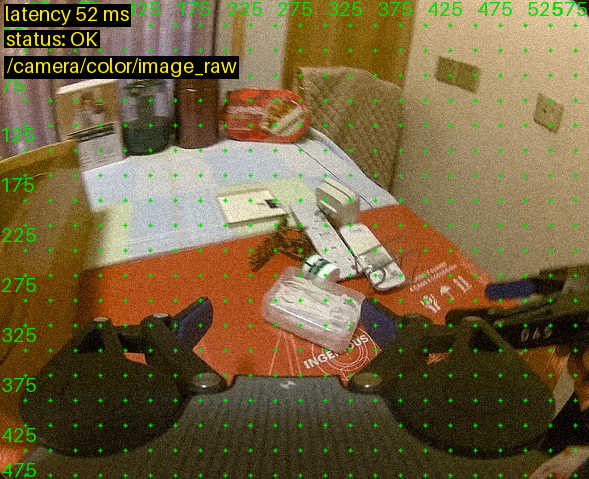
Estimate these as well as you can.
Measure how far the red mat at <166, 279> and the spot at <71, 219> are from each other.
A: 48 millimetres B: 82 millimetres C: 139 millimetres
C
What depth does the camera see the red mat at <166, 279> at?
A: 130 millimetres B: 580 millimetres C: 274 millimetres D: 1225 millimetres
C
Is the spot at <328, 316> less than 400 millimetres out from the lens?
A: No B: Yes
B
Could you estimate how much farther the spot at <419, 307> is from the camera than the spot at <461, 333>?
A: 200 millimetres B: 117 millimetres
A
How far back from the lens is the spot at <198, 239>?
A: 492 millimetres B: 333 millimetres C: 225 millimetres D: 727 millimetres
B
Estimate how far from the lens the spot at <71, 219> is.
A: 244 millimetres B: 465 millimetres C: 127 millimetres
A
